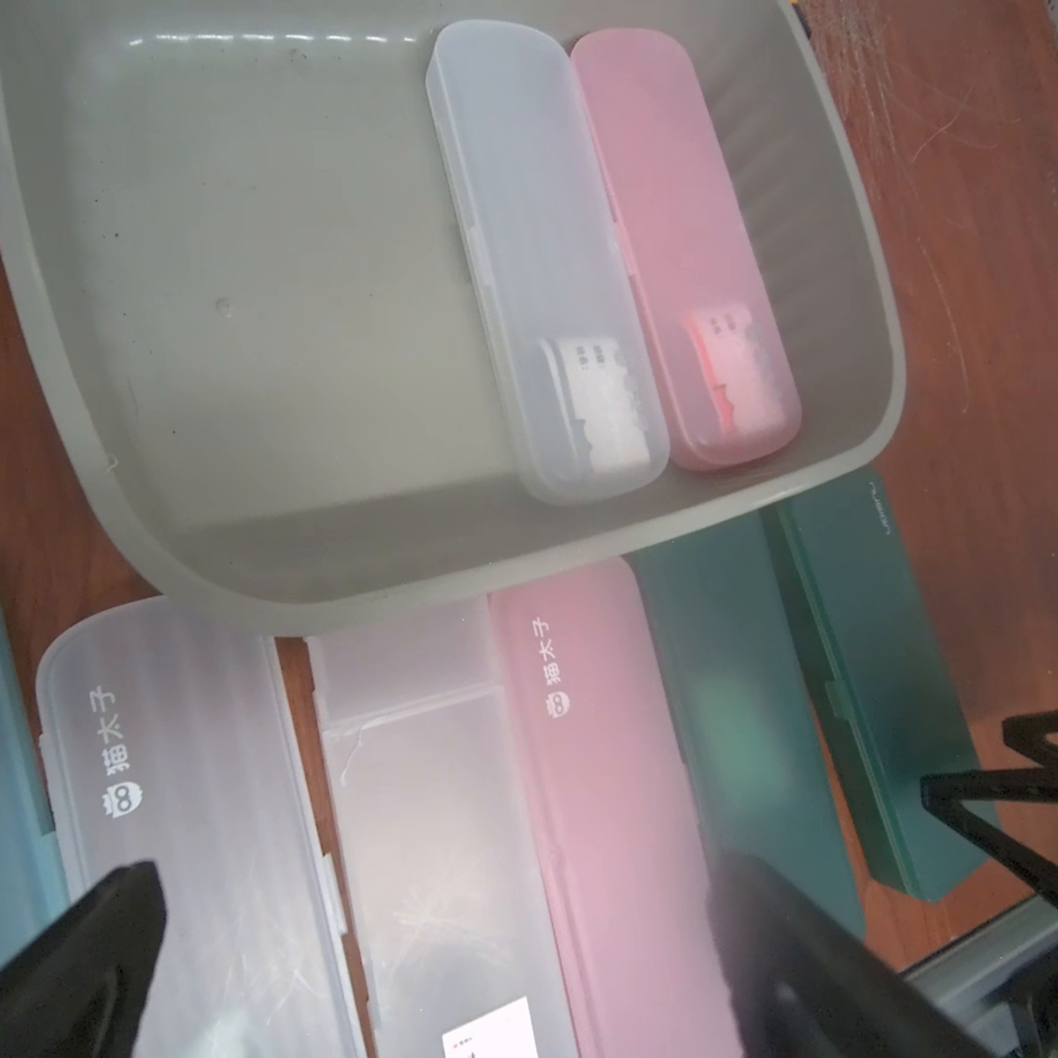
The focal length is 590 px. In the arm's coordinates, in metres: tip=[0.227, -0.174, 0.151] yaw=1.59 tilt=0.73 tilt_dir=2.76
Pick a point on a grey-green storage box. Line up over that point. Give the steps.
Grey-green storage box: at (740, 707)
Where the gripper would land: (325, 762)
Gap right in the picture ≈ 0.186 m
Gap up in the picture ≈ 0.014 m
Picture right, in the arm's axes = (cos(yaw), sin(yaw)) = (cos(1.59), sin(1.59)) = (-0.019, 1.000)
Picture up, in the arm's axes = (-sin(yaw), cos(yaw)) = (-1.000, -0.019)
Move = gap right × picture right + gap up × picture up = 0.186 × (-0.019, 1.000) + 0.014 × (-1.000, -0.019) = (-0.018, 0.186) m
Goal = tip + move = (0.227, -0.174) + (-0.018, 0.186) = (0.209, 0.012) m
Distance to move = √((-0.018)² + 0.186²) = 0.187 m
Lined up before the move (within 0.02 m)? 0.187 ≥ 0.02, so no
